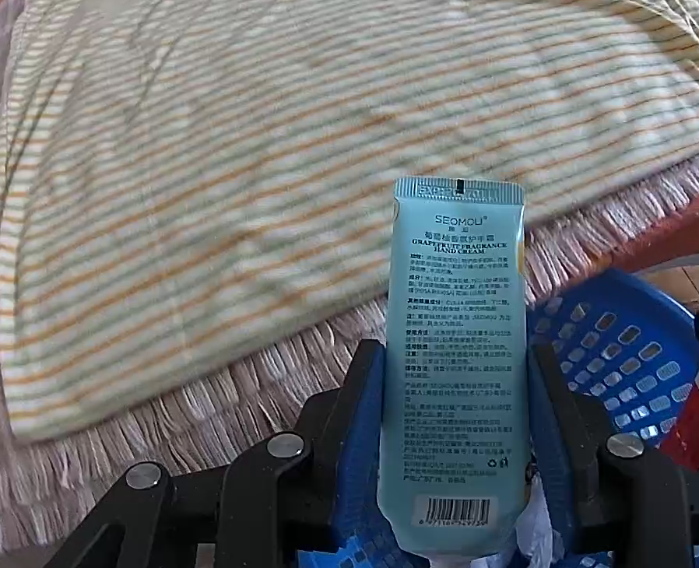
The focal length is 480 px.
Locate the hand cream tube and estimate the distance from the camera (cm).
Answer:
(453, 356), 11.6 cm

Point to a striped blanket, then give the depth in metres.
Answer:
[310, 38], 0.254 metres

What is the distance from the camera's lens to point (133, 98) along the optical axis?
254mm

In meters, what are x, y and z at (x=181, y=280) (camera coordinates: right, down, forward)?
(-0.075, 0.000, 0.204)

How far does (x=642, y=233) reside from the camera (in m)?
0.19

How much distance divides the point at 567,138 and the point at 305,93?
13.5 cm

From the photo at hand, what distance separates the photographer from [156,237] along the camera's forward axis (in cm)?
21.4

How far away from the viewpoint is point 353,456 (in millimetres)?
86

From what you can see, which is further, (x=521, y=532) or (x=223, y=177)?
(x=521, y=532)

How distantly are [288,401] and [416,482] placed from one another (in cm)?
8.5

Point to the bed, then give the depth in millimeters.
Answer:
(263, 53), 254 millimeters

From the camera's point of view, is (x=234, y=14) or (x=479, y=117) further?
(x=234, y=14)

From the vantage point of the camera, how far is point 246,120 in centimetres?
23.3

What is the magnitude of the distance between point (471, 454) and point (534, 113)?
17.9 cm

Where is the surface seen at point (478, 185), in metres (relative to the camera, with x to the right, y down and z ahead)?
(0.037, -0.028, 0.133)

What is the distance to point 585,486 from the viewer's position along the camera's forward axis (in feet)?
0.23

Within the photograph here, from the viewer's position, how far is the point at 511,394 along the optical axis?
11.0cm

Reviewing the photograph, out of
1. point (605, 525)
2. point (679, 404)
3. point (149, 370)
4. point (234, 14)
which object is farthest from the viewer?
point (234, 14)

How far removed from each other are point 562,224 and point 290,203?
12.1cm

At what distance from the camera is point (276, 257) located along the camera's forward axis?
0.663ft
